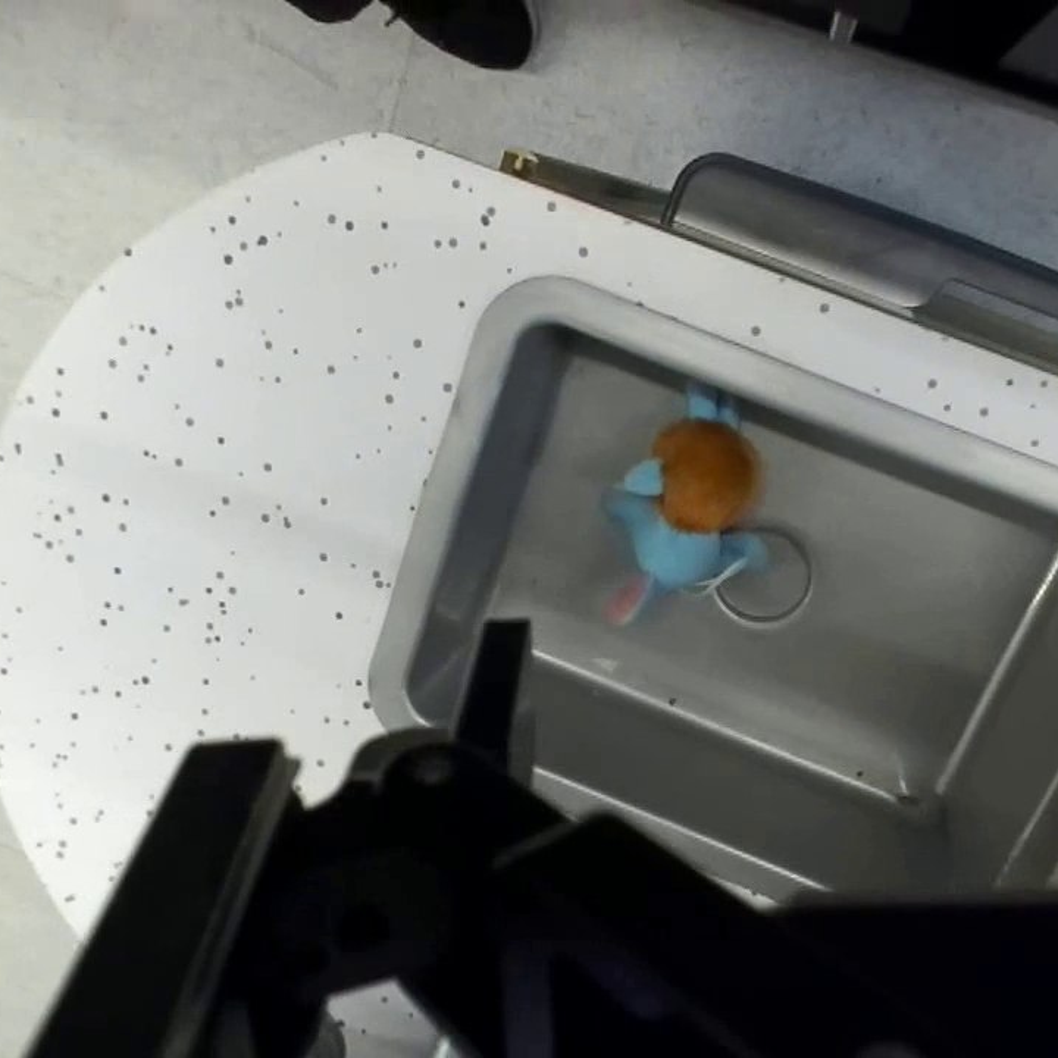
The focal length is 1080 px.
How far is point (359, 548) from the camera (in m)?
0.40
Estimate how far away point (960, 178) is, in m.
0.87
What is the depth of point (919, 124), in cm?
86.0
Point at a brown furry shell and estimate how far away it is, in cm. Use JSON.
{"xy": [703, 450], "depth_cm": 42.3}
